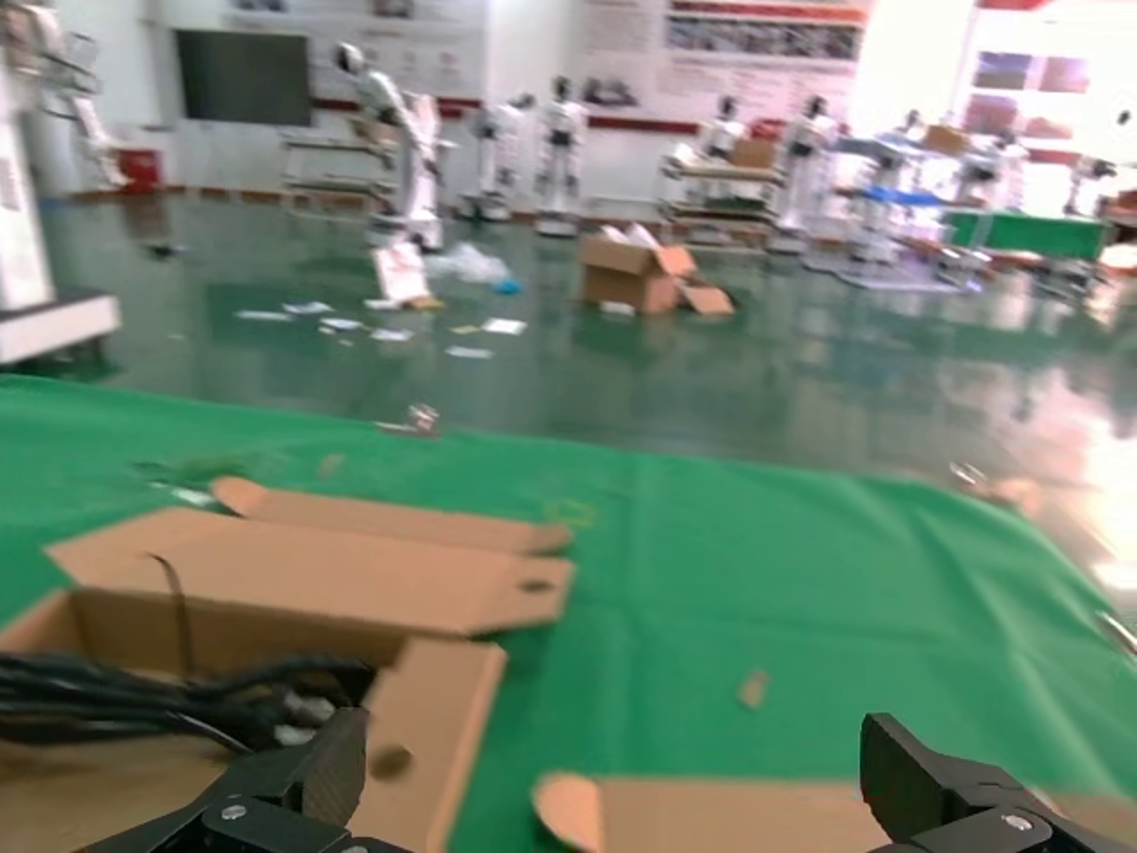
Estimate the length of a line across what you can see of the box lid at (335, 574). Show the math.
True span ~ 32.1 cm
Edge pixels: (73, 539), (562, 606)
Span in the image = sqrt((562 - 73)**2 + (606 - 539)**2) = 494 px
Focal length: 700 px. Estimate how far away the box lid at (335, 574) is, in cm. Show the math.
Depth = focal length * true span / span in the image = 700 * 32.1 / 494 = 45.5 cm
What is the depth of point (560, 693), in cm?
41.7
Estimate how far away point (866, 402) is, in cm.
304.0
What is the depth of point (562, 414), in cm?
272.7
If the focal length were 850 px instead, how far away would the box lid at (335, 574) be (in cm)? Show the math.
Depth = focal length * true span / span in the image = 850 * 32.1 / 494 = 55.2 cm
